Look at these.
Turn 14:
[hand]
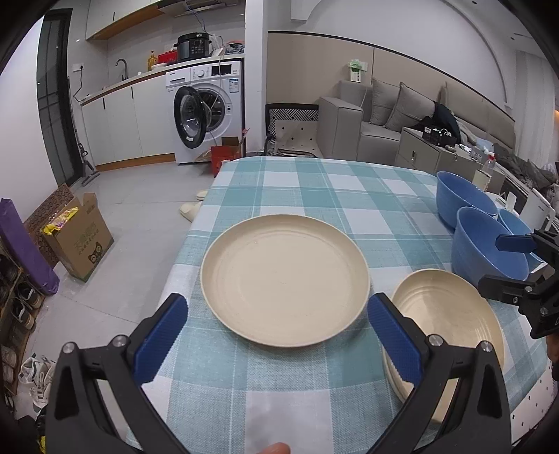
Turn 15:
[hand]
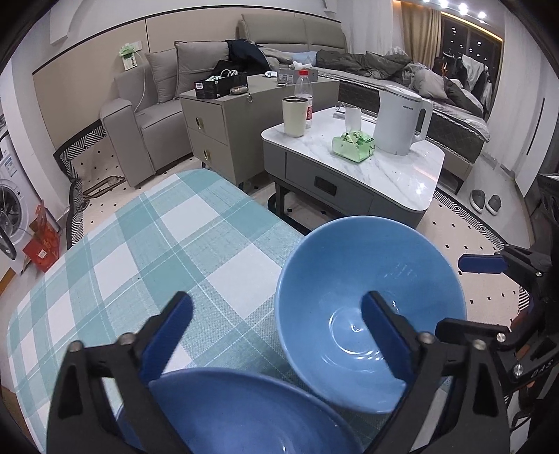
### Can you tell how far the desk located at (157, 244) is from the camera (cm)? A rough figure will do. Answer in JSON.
{"answer_cm": 28}

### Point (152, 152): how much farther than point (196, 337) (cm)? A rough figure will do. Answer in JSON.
{"answer_cm": 84}

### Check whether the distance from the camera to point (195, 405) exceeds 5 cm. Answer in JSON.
{"answer": true}

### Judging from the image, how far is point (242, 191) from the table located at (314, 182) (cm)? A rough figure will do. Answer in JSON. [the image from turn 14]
{"answer_cm": 16}

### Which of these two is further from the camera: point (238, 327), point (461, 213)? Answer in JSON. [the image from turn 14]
{"answer": "point (461, 213)"}

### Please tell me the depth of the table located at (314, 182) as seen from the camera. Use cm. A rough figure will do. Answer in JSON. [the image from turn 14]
{"answer_cm": 47}

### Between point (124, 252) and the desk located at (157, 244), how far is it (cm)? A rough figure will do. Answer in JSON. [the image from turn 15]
{"answer_cm": 6}

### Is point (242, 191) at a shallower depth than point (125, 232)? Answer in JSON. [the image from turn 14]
{"answer": true}

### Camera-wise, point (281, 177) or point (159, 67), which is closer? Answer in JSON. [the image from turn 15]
{"answer": "point (281, 177)"}

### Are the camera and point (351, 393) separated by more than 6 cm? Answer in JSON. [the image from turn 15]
{"answer": true}

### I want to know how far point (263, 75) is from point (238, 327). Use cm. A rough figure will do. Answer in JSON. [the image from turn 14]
{"answer_cm": 177}

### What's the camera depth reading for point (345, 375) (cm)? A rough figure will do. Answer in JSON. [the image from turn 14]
{"answer_cm": 17}

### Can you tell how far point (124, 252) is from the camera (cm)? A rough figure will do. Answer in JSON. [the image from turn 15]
{"answer_cm": 27}

